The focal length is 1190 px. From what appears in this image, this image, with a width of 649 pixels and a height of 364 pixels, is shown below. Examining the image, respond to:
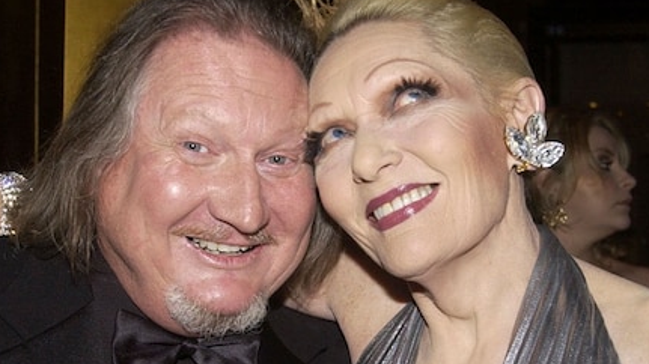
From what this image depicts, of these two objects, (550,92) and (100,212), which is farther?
(550,92)

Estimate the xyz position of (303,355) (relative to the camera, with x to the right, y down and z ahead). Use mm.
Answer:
(-37, 309, 2114)

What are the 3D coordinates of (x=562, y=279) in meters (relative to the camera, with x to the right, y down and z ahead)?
(0.35, 0.14, 1.73)

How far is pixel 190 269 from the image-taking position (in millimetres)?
1870

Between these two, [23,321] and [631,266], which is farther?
[631,266]

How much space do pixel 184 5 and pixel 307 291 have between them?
57cm

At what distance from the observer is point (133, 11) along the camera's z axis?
2083 mm

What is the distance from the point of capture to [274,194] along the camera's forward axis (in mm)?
1908

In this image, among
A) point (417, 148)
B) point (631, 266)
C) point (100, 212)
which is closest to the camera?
point (417, 148)

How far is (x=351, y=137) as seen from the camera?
1792mm

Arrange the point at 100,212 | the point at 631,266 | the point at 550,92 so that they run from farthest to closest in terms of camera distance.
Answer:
the point at 550,92
the point at 631,266
the point at 100,212

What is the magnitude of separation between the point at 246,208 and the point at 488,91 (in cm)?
42

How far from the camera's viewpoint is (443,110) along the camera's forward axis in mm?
1688

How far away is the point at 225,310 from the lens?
187 centimetres

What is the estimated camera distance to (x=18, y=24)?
3906mm

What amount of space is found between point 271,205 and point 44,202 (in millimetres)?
432

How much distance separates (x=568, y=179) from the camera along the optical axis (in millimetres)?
3786

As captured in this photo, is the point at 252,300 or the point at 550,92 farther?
the point at 550,92

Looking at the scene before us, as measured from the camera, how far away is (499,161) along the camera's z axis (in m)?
1.71

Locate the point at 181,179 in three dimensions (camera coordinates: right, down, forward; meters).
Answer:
(-0.22, 0.00, 1.87)

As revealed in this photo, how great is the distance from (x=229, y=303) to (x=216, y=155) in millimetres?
235

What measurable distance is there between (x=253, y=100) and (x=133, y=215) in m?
0.27

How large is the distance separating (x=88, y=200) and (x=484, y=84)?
0.71 meters
